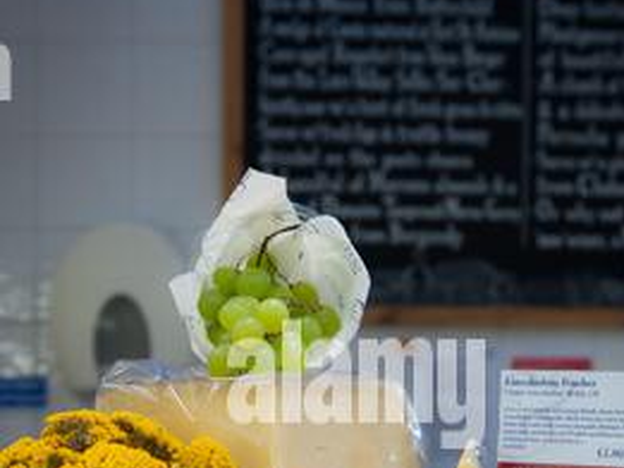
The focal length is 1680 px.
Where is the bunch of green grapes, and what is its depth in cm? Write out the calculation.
Pixel: (261, 318)
Opposite edges: (199, 311), (340, 325)
Span in pixels = √((340 − 199)² + (325 − 311)²) = 142 px
Physical span ≈ 8.2 cm
Distance from the camera = focal length × physical span / span in pixels = 1680 × 8.2 / 142 = 97.0 cm
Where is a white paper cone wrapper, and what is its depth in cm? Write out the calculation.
Pixel: (290, 256)
Opposite edges: (204, 237), (369, 290)
Span in pixels = √((369 − 204)² + (290 − 237)²) = 173 px
Physical span ≈ 10.2 cm
Distance from the camera = focal length × physical span / span in pixels = 1680 × 10.2 / 173 = 99.1 cm
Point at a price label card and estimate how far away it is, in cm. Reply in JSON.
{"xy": [579, 428], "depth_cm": 96.3}
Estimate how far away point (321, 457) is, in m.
0.984
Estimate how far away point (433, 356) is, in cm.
107.4
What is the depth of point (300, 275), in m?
0.987
